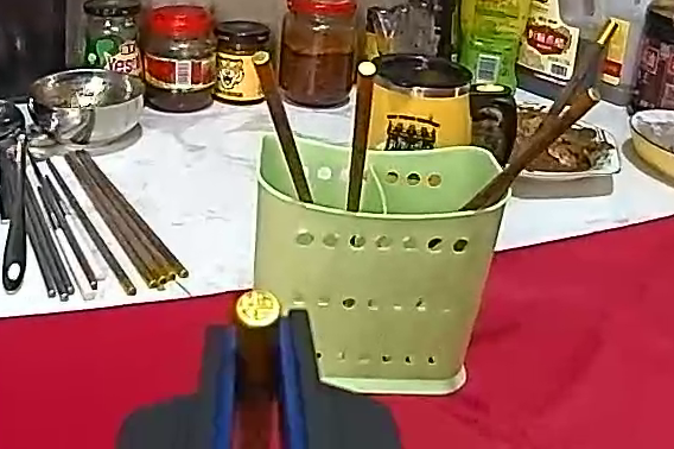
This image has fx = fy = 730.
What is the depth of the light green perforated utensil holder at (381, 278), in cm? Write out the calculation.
Actual size ≈ 13.1 cm
Edge pixels: (255, 257), (487, 274)
Apparent size = √((487 − 255)² + (274 − 257)²) = 233 px
Depth = focal length × actual size / apparent size = 730 × 13.1 / 233 = 41.0 cm
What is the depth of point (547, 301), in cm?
51.9
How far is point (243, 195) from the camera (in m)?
0.67
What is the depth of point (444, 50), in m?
0.93
